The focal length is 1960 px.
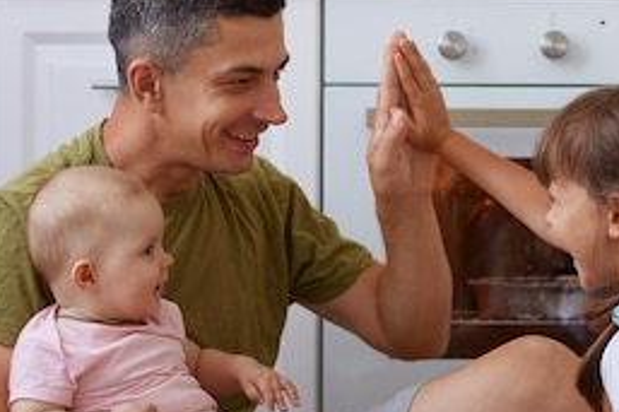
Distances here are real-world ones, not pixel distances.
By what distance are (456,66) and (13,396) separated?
0.93m

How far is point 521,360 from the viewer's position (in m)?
2.20

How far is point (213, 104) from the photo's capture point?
2132 millimetres

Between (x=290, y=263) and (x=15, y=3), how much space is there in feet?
2.04

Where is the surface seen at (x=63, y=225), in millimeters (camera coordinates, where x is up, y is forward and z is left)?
(-21, 2072, 258)

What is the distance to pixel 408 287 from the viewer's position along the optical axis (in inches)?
91.1

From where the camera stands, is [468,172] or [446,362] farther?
[446,362]

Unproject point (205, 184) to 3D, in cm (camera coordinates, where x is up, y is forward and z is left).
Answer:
(3, 230, 12)

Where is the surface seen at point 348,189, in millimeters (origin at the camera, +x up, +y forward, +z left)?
(23, 2720, -53)

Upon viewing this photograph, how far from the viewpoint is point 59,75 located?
2.73 metres

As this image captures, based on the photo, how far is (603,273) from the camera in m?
2.03

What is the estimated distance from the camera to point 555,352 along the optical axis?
2.21 metres

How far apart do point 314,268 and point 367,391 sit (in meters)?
0.39

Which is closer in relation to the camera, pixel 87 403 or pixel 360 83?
pixel 87 403

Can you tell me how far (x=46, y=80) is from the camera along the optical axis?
2.73 m

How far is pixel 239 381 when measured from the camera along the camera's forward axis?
2.15m

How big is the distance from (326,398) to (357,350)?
0.08 metres

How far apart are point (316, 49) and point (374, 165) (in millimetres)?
518

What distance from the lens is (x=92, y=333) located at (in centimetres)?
206

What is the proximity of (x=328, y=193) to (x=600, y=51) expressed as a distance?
43 centimetres
